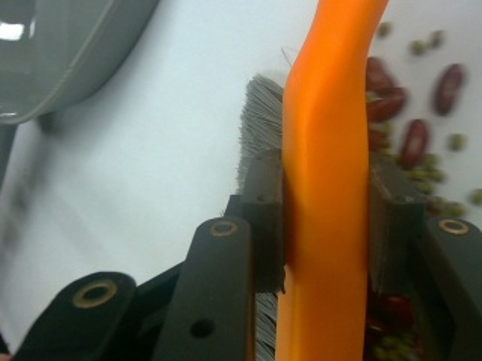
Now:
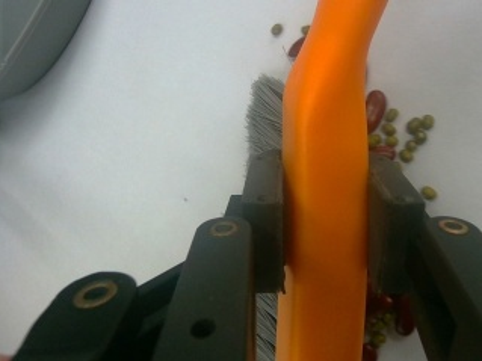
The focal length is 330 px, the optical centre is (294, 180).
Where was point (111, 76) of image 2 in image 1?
[176, 84]
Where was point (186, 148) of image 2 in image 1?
hidden
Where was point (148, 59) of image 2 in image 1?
[219, 66]
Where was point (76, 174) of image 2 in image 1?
[134, 190]
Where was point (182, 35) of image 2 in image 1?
[259, 39]
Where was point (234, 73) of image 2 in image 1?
hidden
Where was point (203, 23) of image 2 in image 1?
[285, 25]
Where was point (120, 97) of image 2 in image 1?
[185, 108]
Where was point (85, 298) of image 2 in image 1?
on the gripper
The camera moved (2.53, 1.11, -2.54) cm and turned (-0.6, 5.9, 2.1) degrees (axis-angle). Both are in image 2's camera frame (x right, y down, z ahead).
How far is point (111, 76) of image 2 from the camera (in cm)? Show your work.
In image 1: (176, 84)
Lens distortion: small
Corrected for the turn = (176, 84) rotated by (0.6, -5.9, -2.1) degrees = (132, 81)
Disparity in x = 132 - 111 = 21 px
Pixels from centre = 132 - 294 = -162 px
Depth = (focal length · move right - pixels from centre · move ahead) / disparity = (330 · 2.53 - (-162) · (-2.54)) / 21 = (834.9 - 411.48) / 21 = 423.42 / 21 = 20.2 cm
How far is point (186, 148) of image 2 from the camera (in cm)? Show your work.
In image 1: hidden, so can't triangulate
Depth ≈ 16.7 cm
